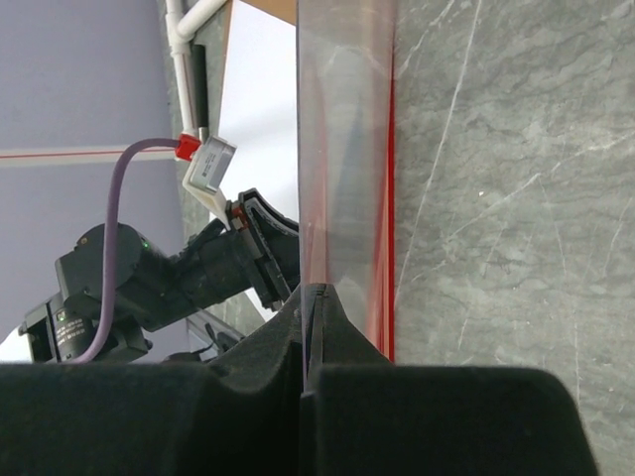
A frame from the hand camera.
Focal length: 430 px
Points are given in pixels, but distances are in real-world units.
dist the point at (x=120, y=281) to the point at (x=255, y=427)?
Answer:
Around 30.9cm.
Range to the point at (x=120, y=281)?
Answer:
Around 32.5cm.
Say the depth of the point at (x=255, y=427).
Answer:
Around 5.0cm.
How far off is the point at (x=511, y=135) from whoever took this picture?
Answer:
Around 29.2cm.
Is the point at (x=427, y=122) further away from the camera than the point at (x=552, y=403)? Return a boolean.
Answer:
True
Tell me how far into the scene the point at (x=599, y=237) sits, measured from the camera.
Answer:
Around 25.5cm.
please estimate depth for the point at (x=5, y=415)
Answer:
Around 3.2cm.
